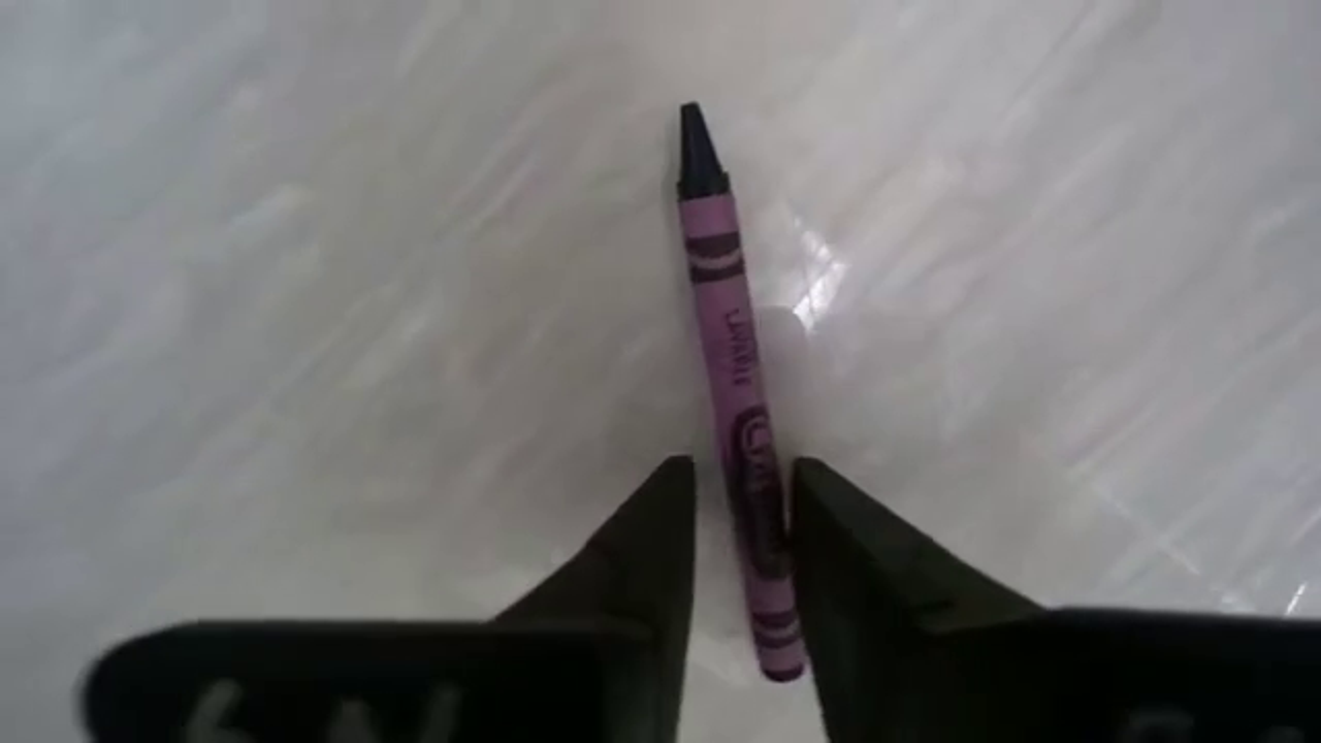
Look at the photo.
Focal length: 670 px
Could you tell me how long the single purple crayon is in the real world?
About 3.3 inches.
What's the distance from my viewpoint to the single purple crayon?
About 3.6 inches.
